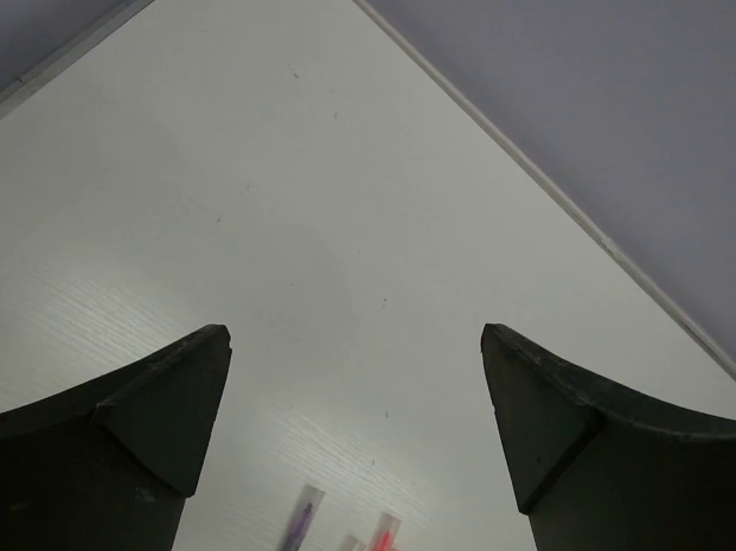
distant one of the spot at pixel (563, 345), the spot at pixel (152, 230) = The spot at pixel (563, 345)
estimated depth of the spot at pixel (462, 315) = 0.494 meters
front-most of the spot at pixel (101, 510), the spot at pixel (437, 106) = The spot at pixel (101, 510)
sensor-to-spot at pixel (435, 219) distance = 0.507 meters
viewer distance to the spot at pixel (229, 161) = 0.413 meters
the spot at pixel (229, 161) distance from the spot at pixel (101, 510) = 0.370 meters
